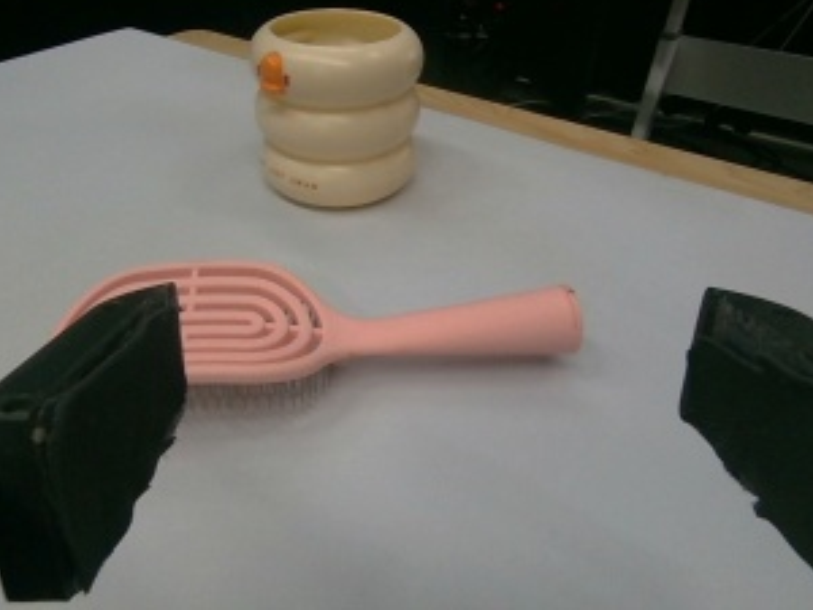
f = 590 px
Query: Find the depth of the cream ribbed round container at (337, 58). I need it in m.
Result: 0.312 m.
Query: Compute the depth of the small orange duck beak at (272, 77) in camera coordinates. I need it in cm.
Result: 31.9 cm.
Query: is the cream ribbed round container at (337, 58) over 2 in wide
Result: Yes.
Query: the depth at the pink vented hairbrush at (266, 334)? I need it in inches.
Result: 9.5 in.
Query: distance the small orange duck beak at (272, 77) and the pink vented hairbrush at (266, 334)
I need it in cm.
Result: 15.4 cm.
